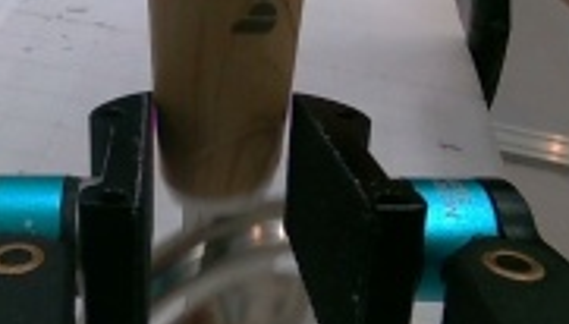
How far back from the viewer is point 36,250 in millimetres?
67

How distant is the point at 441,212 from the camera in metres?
0.081

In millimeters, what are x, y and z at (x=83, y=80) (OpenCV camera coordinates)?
(-93, -38, 304)

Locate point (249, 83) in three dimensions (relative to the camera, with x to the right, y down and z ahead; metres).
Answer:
(-0.005, -0.010, 0.087)

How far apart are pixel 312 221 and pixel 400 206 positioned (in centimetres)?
1.8

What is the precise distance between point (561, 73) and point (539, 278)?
1693mm

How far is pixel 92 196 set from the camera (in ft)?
0.242

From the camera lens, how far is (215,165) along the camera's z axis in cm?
9.2

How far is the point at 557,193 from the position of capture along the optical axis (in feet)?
4.456

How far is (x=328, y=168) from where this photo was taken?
3.33 inches

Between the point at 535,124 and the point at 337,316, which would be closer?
the point at 337,316

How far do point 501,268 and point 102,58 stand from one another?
0.902ft

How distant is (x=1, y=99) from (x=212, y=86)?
0.752 ft

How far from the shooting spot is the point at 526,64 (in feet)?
5.425

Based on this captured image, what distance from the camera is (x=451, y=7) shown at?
0.423 m

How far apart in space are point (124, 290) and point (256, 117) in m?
0.028

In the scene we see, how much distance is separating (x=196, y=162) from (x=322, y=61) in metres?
0.270

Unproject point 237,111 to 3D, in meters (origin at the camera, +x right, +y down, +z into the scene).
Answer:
(-0.006, -0.007, 0.088)

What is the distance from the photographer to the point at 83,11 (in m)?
0.344
